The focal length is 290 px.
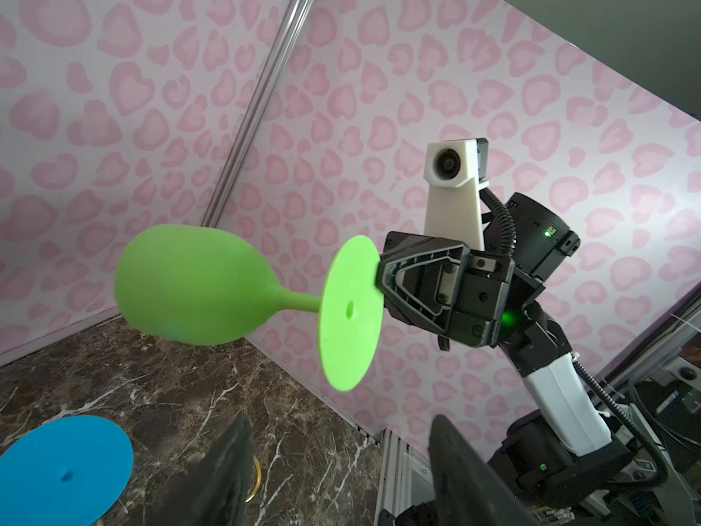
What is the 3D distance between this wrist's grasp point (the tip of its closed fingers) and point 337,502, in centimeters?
66.4

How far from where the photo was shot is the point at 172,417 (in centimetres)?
54.9

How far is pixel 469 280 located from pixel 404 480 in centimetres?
72.8

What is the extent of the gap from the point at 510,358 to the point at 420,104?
55.8 cm

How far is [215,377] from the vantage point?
66.6 cm

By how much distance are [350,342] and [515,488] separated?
0.398m

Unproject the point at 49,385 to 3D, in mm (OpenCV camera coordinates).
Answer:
(-510, 193, 475)

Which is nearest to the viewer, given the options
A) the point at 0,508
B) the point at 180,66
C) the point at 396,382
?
the point at 0,508

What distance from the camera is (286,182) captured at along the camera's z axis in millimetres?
769

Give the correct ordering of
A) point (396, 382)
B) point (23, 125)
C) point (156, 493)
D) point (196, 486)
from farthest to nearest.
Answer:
1. point (396, 382)
2. point (156, 493)
3. point (23, 125)
4. point (196, 486)

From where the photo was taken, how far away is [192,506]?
2.35 inches

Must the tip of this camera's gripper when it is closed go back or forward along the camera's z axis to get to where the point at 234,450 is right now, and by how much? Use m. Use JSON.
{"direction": "back", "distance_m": 0.018}

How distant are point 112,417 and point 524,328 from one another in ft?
2.125

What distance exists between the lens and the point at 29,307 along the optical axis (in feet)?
1.595

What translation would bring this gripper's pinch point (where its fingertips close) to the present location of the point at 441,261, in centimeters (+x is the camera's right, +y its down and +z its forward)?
(7.0, -5.2, 12.3)

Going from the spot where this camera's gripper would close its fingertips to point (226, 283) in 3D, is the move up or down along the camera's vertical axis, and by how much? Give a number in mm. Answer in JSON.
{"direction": "up", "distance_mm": 39}

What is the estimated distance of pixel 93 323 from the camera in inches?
23.76

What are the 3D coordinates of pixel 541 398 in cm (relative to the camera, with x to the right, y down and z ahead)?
(20.3, 13.5, 32.2)

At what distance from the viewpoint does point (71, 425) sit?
0.701 feet

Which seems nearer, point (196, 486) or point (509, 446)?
point (196, 486)

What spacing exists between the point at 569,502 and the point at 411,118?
2.196ft

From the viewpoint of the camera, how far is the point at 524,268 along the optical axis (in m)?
0.287

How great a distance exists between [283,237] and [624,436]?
0.728 meters

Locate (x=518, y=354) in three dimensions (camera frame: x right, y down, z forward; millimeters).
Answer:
(170, 87, 306)

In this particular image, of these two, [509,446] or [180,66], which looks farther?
[180,66]

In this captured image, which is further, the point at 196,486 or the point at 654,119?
the point at 654,119

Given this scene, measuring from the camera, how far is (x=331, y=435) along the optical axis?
731 millimetres
